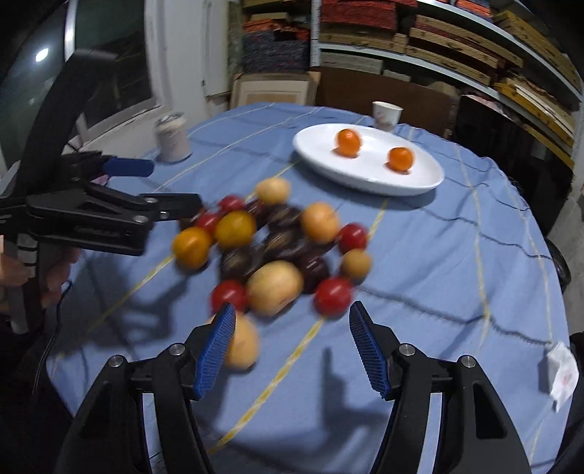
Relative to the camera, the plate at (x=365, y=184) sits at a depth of 260 mm.
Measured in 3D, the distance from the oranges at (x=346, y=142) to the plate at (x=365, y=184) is 124 mm.
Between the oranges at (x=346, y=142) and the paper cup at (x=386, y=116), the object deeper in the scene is the paper cup.
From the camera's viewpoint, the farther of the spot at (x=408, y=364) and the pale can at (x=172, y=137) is the pale can at (x=172, y=137).
